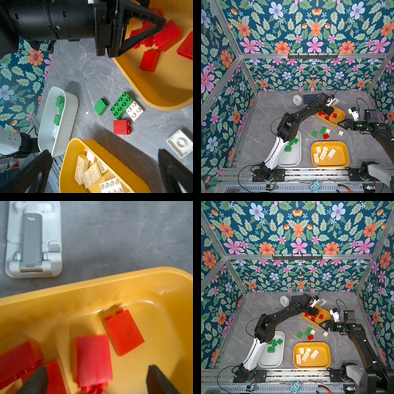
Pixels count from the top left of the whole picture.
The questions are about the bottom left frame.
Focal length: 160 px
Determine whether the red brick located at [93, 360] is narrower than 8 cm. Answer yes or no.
Yes.

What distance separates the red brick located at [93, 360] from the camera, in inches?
6 in.

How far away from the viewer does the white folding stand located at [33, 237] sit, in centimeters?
18 cm.

